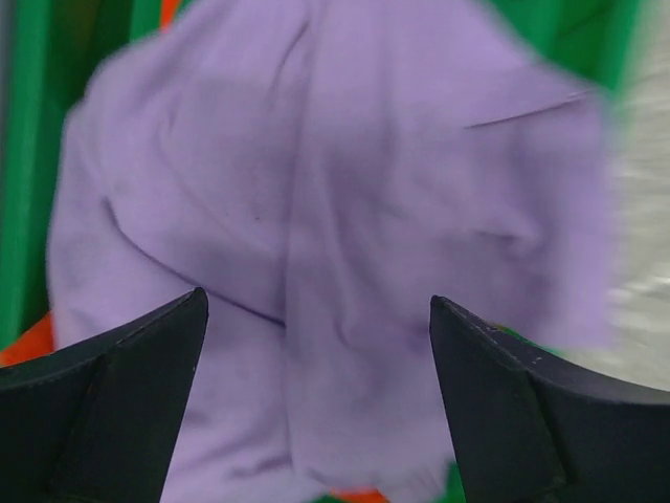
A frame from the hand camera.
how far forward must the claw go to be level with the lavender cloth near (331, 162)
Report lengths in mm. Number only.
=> 70
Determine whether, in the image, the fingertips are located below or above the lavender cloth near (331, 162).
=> below
